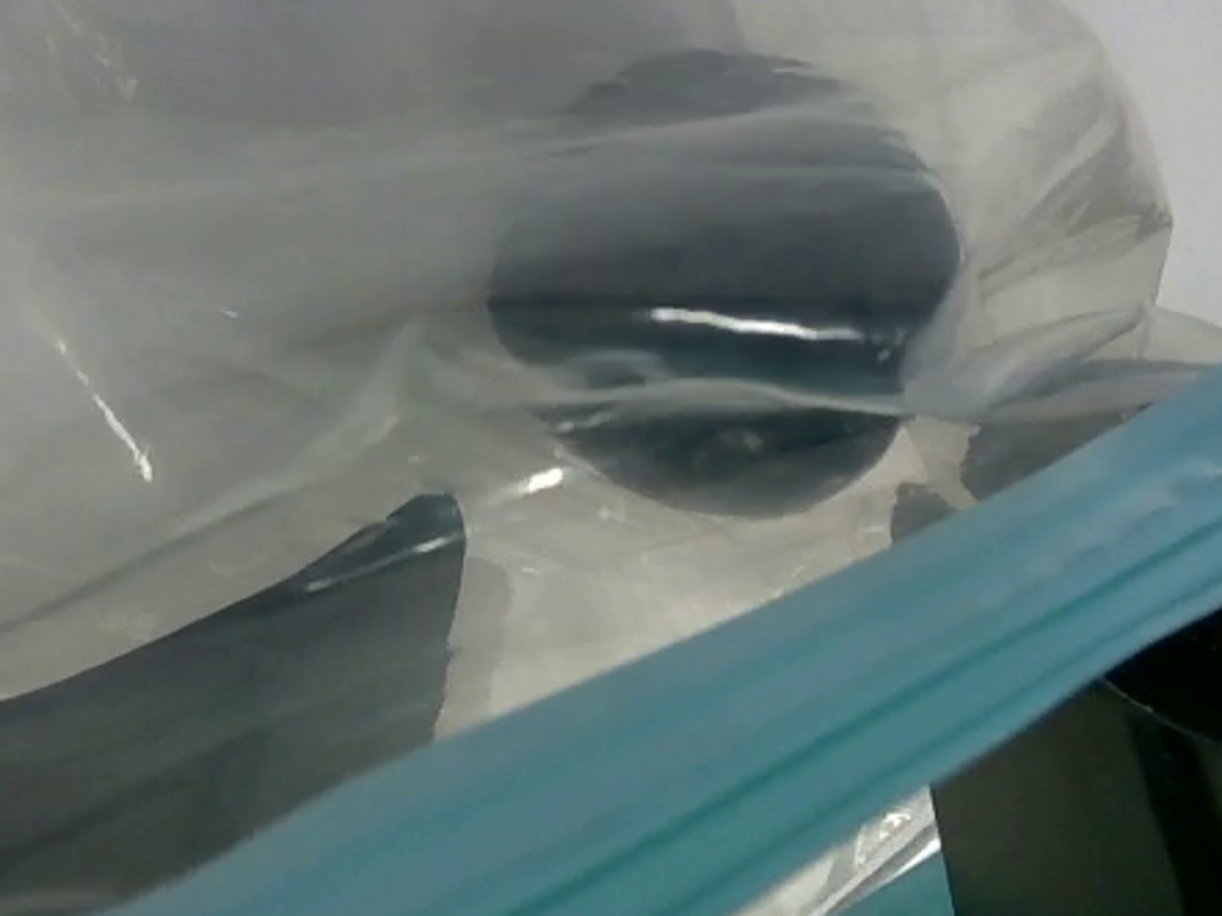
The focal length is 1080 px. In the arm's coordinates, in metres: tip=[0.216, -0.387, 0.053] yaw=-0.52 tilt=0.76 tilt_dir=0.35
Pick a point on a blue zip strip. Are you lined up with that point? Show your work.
Blue zip strip: at (586, 867)
Going straight down, the gripper lands at: (564, 441)
Gap right in the image ≈ -0.051 m (as if seen from straight overhead; perspective puts the point's pixel right of the landing spot)
Gap up in the image ≈ 0.022 m (as if seen from straight overhead; perspective puts the point's pixel below the landing spot)
Image right, in the arm's axes = (cos(yaw), sin(yaw)) = (cos(-0.52), sin(-0.52)) = (0.868, -0.497)
Image up, in the arm's axes = (-sin(yaw), cos(yaw)) = (0.497, 0.868)
Move = gap right * image right + gap up * image up = -0.051 * (0.868, -0.497) + 0.022 * (0.497, 0.868) = (-0.033, 0.044) m
Target = tip + move = (0.216, -0.387) + (-0.033, 0.044) = (0.183, -0.343) m
Length of the move = sqrt((-0.033)^2 + 0.044^2) = 0.055 m
Lined up (within 0.02 m)? 0.055 >= 0.02, so no
